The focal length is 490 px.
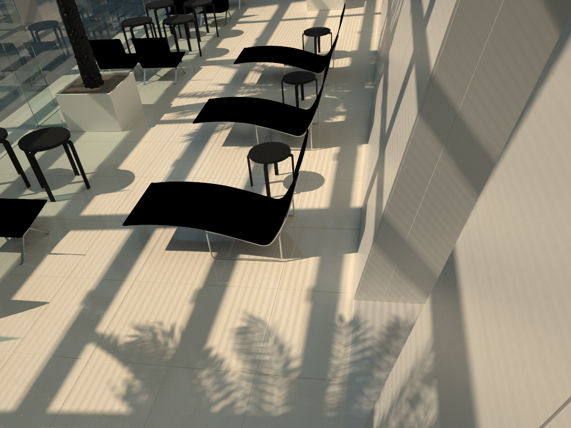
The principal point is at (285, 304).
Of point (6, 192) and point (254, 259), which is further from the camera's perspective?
point (6, 192)

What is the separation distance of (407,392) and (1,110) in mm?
8522

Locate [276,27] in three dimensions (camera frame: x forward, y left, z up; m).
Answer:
(12.25, 0.22, 6.98)

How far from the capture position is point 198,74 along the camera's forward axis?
10173 mm

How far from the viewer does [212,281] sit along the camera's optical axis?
535 centimetres

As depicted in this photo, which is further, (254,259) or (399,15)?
(399,15)

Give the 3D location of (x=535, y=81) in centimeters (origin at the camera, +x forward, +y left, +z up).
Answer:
(329, -169, 151)

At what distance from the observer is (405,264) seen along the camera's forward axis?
4.54 m

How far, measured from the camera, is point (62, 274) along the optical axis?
5.64 m

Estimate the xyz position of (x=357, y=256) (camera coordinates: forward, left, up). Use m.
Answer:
(5.47, -0.81, 0.54)

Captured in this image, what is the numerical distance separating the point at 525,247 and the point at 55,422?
4.03 metres

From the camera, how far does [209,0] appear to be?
11612 mm

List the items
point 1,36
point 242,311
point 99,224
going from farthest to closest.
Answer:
1. point 1,36
2. point 99,224
3. point 242,311

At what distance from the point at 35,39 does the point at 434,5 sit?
304 inches

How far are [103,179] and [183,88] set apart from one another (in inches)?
139

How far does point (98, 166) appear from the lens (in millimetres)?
7510

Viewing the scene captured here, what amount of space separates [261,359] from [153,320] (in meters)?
1.28

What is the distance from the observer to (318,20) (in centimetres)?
1240

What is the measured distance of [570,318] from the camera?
105cm

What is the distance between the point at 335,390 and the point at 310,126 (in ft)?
14.6

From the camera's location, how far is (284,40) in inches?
450

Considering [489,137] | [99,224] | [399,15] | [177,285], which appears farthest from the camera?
[399,15]
